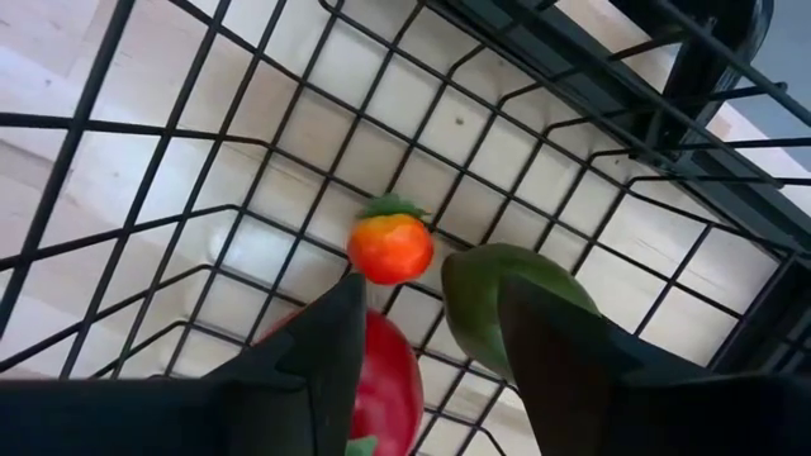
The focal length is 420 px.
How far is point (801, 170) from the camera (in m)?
0.210
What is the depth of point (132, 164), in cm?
16.2
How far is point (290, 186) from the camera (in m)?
0.173
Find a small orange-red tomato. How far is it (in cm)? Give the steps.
Location: (389, 245)
Opposite edges: (373, 281), (412, 203)
Span in pixels = √((412 − 373)² + (281 − 203)²) = 87 px
True span ≈ 3.4 cm
Depth = focal length × true span / span in pixels = 420 × 3.4 / 87 = 16.4 cm
